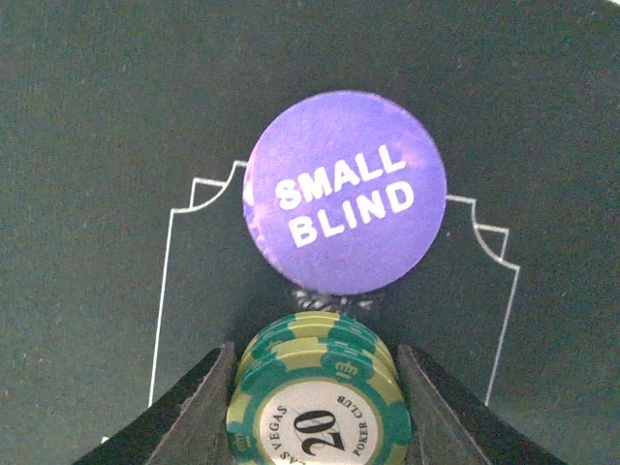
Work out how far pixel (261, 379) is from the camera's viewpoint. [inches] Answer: about 3.0in
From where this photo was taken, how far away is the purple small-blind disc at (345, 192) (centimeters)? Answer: about 8.8cm
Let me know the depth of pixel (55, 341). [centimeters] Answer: about 9.9cm
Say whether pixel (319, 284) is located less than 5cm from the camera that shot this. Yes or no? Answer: no
